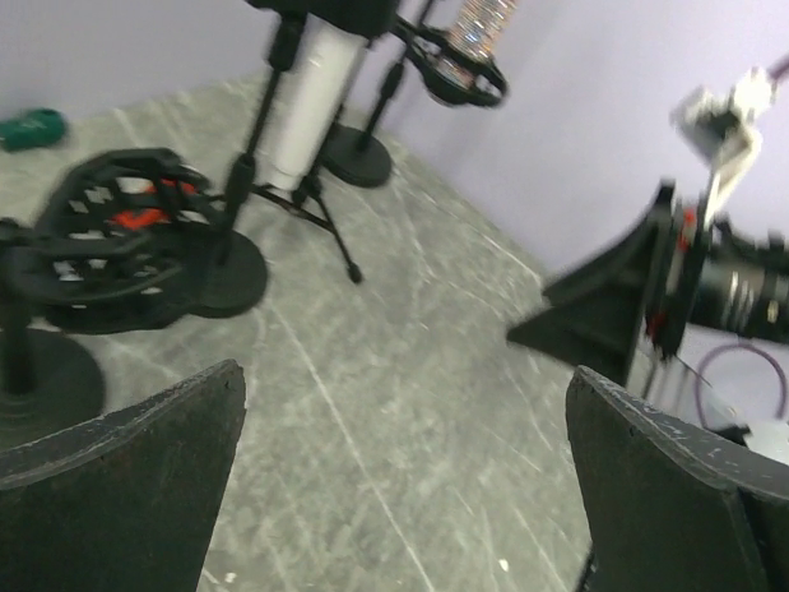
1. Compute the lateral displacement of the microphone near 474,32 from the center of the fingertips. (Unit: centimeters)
Right: 4.2 cm
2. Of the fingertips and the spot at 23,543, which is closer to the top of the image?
The fingertips
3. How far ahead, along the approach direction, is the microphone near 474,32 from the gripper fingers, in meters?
0.388 m
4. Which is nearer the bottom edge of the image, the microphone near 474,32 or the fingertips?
The fingertips
